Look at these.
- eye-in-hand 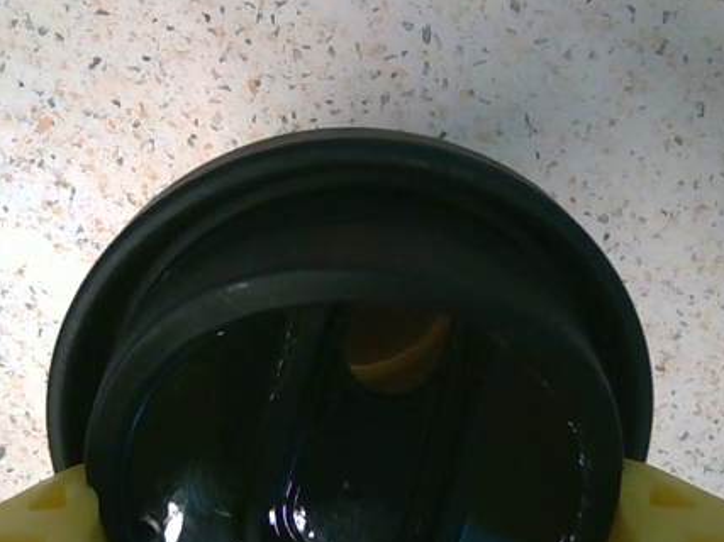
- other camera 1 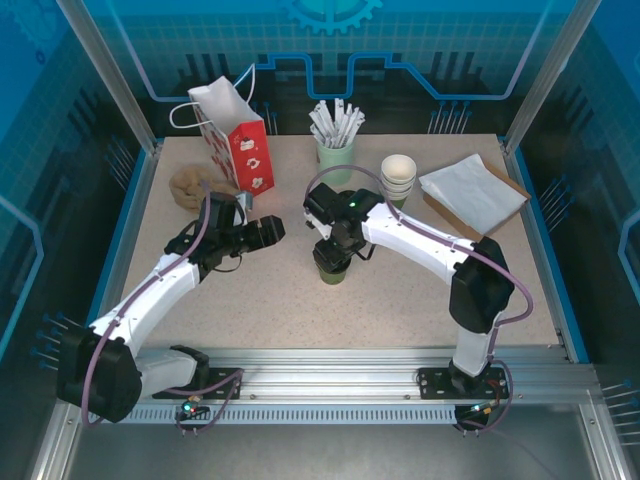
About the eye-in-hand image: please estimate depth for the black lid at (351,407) 84 mm
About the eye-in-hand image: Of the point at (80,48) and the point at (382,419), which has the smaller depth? the point at (382,419)
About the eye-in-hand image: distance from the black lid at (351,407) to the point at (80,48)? 156 mm
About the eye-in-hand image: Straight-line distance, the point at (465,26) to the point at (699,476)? 167 mm
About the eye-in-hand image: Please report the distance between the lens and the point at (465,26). 190 mm
